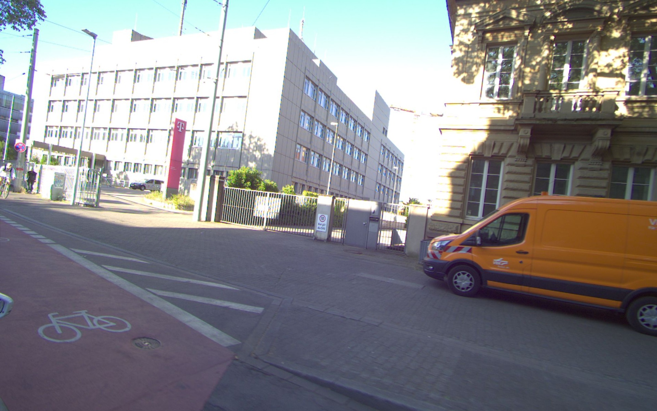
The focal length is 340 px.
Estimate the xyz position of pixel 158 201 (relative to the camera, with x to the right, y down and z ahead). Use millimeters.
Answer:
(-12372, -943, 24361)

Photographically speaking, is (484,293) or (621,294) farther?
(484,293)

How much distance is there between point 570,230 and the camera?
684 centimetres

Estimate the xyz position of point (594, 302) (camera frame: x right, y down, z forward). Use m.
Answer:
(5.22, 1.66, 6.65)

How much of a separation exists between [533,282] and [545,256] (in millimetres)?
589

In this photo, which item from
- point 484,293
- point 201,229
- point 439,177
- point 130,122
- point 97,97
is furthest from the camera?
point 97,97

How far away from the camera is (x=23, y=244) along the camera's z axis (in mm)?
7293

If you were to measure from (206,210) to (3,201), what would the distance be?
912cm

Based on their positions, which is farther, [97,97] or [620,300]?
[97,97]

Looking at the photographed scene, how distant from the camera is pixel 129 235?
10.7 meters

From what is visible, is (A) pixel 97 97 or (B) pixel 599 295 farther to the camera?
(A) pixel 97 97

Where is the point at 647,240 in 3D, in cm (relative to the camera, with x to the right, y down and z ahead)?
(594, 47, 631)

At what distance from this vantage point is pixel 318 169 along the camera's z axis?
5435 cm

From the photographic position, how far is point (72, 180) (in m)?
18.7

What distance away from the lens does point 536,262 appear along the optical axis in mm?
7078

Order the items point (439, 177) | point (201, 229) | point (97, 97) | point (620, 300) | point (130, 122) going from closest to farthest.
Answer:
point (620, 300) < point (439, 177) < point (201, 229) < point (130, 122) < point (97, 97)

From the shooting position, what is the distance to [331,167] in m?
59.0

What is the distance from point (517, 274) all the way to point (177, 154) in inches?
974

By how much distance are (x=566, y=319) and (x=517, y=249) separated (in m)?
1.57

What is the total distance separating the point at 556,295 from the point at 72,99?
7694 cm

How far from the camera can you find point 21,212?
1306cm

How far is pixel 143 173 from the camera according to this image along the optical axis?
52481mm

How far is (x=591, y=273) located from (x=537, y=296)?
1.06 m
